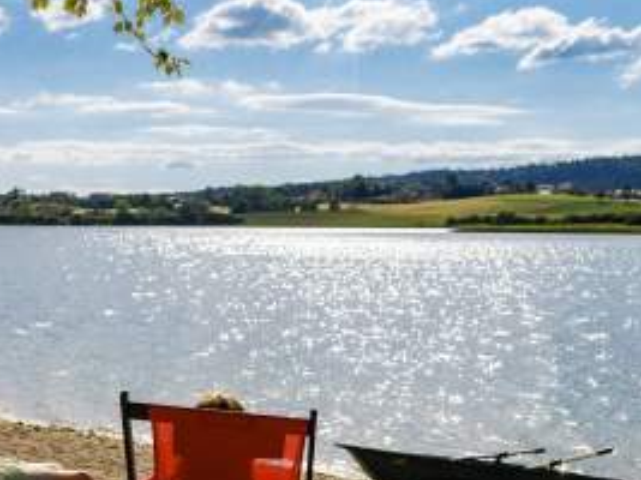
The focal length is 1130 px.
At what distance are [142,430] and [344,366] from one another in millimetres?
15914

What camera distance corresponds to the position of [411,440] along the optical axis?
22.5m

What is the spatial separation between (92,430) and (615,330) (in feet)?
109

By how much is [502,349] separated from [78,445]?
28105 mm

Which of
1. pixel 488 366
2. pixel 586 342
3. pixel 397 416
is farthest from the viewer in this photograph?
pixel 586 342

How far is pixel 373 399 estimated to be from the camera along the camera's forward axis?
2863 centimetres

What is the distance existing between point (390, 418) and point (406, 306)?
4231 centimetres

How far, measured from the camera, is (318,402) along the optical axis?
28275 mm

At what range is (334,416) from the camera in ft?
84.2

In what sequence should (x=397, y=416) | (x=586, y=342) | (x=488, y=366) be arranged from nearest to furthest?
(x=397, y=416)
(x=488, y=366)
(x=586, y=342)

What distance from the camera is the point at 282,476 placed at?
5.90 metres

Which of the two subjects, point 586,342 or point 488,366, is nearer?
point 488,366

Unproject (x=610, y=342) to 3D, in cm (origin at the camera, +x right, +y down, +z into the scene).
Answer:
(1149, 404, 4412)

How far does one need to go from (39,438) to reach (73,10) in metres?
11.4

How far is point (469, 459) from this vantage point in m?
12.4

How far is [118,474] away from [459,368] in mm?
23987

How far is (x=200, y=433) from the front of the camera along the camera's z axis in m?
5.63

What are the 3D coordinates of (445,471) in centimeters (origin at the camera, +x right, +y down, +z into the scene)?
(139, 258, 1238)

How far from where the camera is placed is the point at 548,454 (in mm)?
21109

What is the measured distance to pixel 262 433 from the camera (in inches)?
220

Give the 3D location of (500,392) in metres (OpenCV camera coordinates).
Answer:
(4.90, 4.15, 30.36)
